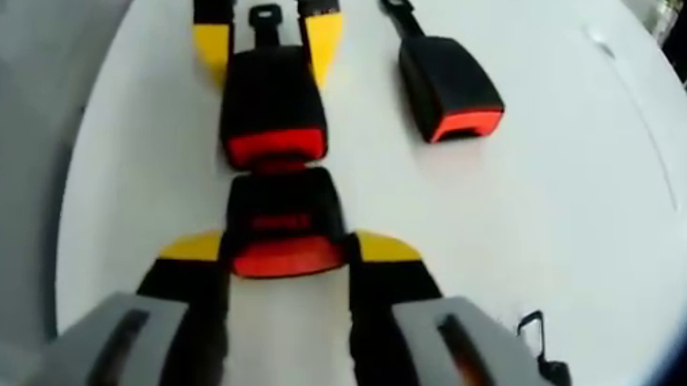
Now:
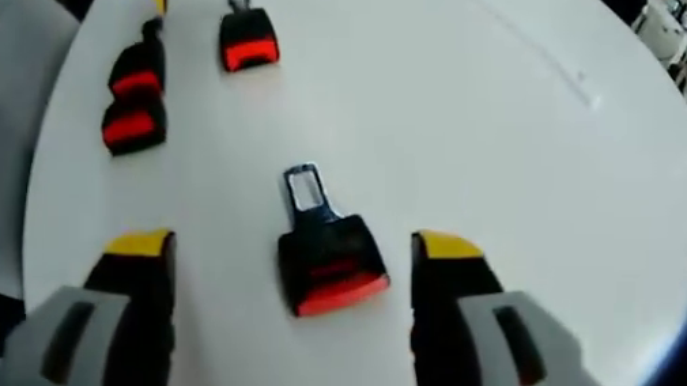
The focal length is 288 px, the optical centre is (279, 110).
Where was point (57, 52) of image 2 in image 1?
[106, 23]
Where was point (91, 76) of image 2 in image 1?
[166, 81]
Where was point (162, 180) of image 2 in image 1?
[339, 326]
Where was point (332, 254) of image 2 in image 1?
moved
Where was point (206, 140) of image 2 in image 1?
hidden
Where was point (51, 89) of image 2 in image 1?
[93, 78]
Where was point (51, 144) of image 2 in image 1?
[95, 196]
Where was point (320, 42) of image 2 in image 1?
[519, 107]
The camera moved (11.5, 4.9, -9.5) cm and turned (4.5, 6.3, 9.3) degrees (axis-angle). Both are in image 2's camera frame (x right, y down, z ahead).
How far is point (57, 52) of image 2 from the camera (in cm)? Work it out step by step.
Same point in image 1: (106, 23)
Lens distortion: too large to triangulate
Depth by eye ≈ 34.1 cm
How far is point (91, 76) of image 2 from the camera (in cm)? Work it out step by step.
Same point in image 1: (166, 81)
Lens distortion: too large to triangulate
Depth by eye ≈ 28.4 cm
